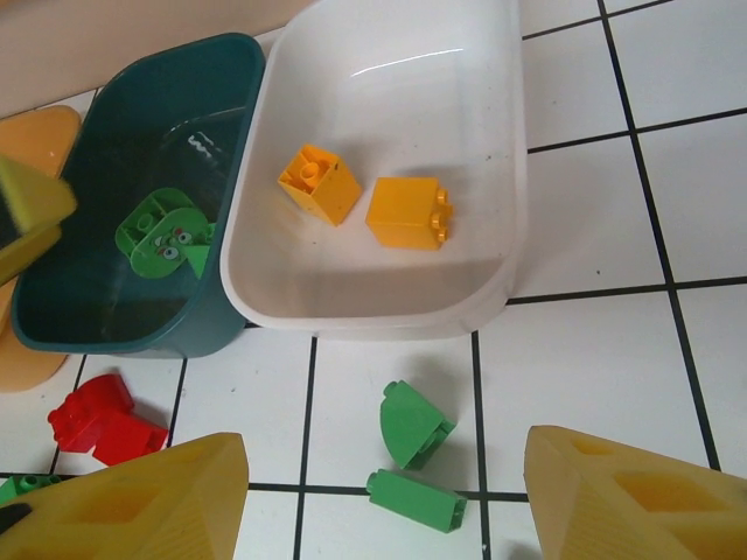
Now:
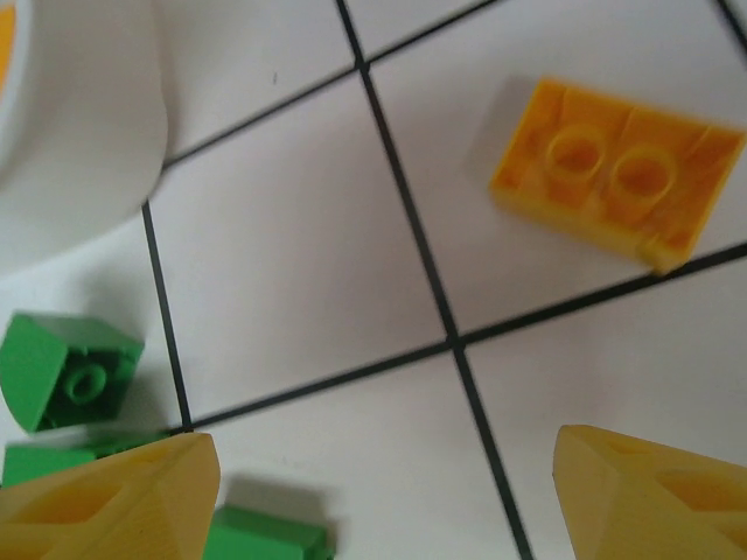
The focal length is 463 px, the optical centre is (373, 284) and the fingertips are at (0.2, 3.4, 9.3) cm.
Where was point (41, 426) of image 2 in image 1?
[407, 465]
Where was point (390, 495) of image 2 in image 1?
out of view
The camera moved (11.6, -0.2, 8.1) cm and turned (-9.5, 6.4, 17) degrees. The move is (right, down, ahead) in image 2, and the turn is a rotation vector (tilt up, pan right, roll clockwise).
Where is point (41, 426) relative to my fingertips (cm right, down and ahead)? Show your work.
In image 1: (407, 465)
Lens distortion: small
Corrected for the turn = (407, 465) rotated by (9.5, -6.4, -17) degrees = (393, 372)
Shift in x = 393 - 41 = 352 px
Pixels from centre = 393 - 373 = 20 px
Depth = (focal length · move right - pixels from centre · move ahead) / shift = (463 · 11.6 - 20 · 8.1) / 352 = (5370.8 - 162) / 352 = 5208.8 / 352 = 14.8 cm
Right of the camera ≈ -10.8 cm
Down from the camera ≈ 4.6 cm
Offset = (right, down, depth) - fingertips = (-10.8, 4.6, 14.8) - (0.2, 3.4, 9.3) = (-11.0, 1.2, 5.5) cm
If I closed now, would that point be between the fingertips? no
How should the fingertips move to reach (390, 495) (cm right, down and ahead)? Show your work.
In image 1: out of view, so can't triangulate
Estimated depth ≈ 13.7 cm
Right of the camera = (x - centre x) · depth / focal length = (390 - 373) · 13.7 / 463 = 0.5 cm
Down from the camera = (y - centre y) · depth / focal length = (495 - 284) · 13.7 / 463 = 6.2 cm
Offset = (right, down, depth) - fingertips = (0.5, 6.2, 13.7) - (0.2, 3.4, 9.3) = (0.3, 2.8, 4.4) cm
If I closed now, would that point be between the fingertips? no
